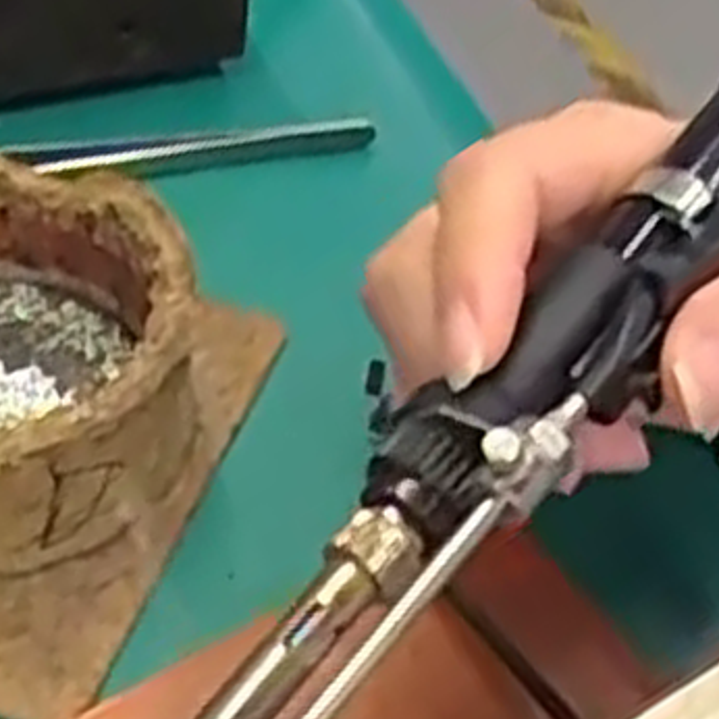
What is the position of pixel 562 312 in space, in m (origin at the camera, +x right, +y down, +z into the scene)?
(0.033, -0.008, 0.266)

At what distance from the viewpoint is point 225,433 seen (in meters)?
0.332

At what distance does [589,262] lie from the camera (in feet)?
0.894

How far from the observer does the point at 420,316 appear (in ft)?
0.907

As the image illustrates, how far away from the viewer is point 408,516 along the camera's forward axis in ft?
0.800

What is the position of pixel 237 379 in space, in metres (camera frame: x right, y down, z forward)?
(-0.026, 0.004, 0.341)

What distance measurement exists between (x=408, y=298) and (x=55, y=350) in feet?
0.308

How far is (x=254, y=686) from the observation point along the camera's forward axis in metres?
0.228

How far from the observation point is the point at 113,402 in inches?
11.01

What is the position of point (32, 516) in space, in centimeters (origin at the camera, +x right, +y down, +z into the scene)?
(-5.9, 2.8, 28.6)

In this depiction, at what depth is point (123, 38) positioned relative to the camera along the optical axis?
0.390m

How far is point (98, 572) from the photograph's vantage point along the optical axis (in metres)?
0.302

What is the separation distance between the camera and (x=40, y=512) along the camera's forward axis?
28.6 centimetres
